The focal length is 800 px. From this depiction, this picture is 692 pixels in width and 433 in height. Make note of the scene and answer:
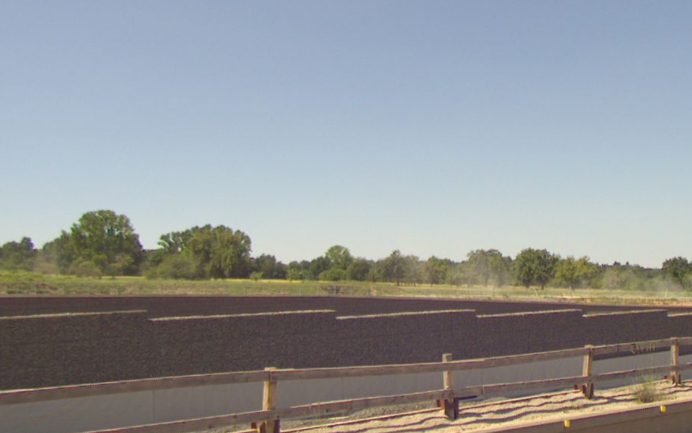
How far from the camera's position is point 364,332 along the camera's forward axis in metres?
42.6

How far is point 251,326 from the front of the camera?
3910 centimetres

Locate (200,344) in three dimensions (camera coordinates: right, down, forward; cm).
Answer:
(-668, 577, 3764)

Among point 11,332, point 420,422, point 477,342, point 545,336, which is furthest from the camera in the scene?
point 545,336

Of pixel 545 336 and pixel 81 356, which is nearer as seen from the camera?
pixel 81 356

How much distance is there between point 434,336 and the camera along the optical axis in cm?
4532

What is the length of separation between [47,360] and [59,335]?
3.59ft

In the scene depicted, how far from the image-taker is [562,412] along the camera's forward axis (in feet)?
45.4

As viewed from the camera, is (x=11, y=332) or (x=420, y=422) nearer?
(x=420, y=422)

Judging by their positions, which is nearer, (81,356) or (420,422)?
(420,422)

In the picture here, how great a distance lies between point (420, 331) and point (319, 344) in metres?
6.67

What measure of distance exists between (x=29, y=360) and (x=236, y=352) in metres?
9.10

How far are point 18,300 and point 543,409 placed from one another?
2839 inches

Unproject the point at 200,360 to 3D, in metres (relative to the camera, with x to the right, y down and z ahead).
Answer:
(-6.66, 6.48, 37.56)

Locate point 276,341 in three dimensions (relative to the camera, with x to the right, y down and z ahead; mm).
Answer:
(-3372, 6027, 39763)

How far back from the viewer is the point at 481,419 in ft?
42.4

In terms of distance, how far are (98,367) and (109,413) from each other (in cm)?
194

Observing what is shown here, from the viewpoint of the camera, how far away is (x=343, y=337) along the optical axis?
4198cm

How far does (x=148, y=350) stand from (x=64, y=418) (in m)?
4.42

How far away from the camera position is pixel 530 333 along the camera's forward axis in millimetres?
49724

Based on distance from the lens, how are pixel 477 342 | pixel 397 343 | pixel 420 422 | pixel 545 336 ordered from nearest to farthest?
pixel 420 422, pixel 397 343, pixel 477 342, pixel 545 336

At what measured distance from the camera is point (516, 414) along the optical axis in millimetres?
13438

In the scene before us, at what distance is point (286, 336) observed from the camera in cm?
4007
